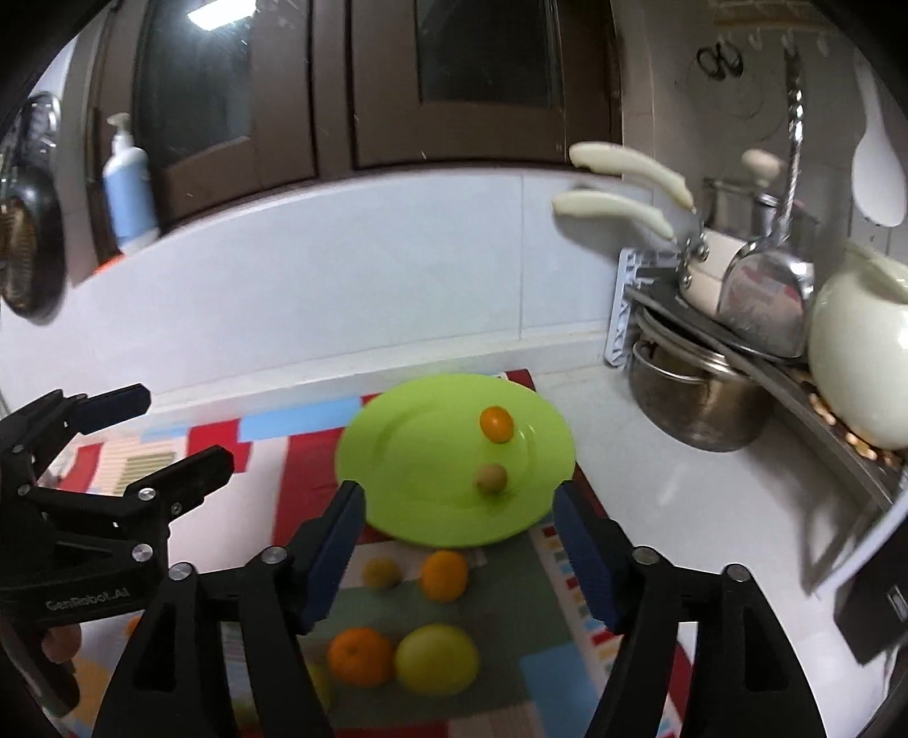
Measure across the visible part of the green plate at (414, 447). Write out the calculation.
Physical size: about 21.7 cm
Edge pixels: (335, 460), (574, 460)
Size in pixels = 574 - 335 = 239 px
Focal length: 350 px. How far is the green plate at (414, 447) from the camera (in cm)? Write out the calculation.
Distance = focal length * physical size / size in pixels = 350 * 21.7 / 239 = 31.8 cm
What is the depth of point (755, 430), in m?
0.285
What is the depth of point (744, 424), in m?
0.278
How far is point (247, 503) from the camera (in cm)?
28.4
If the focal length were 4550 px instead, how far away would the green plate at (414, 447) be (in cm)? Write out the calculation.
Distance = focal length * physical size / size in pixels = 4550 * 21.7 / 239 = 413.1 cm
